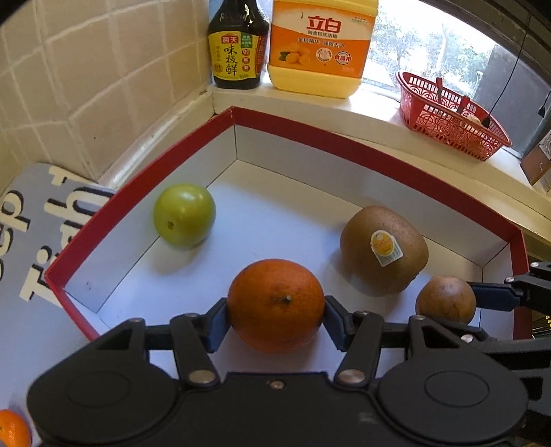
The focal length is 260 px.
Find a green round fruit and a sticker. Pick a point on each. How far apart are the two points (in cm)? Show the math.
Green round fruit: pixel (184, 215), depth ≈ 17.4 cm
Sticker: pixel (382, 251), depth ≈ 15.4 cm
Difference in the image plane ≈ 13.5 cm
Depth difference = 17.4 - 15.4 = 2.0 cm
Total distance = √(difference in the image plane² + depth difference²) = √(13.5² + 2.0²) = 13.6 cm
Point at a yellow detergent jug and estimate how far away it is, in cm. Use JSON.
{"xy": [320, 48], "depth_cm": 27.3}
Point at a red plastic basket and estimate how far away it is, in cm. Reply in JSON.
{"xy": [451, 120], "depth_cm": 26.7}
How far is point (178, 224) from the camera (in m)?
0.174
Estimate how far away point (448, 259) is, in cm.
20.5
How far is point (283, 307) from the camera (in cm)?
11.8
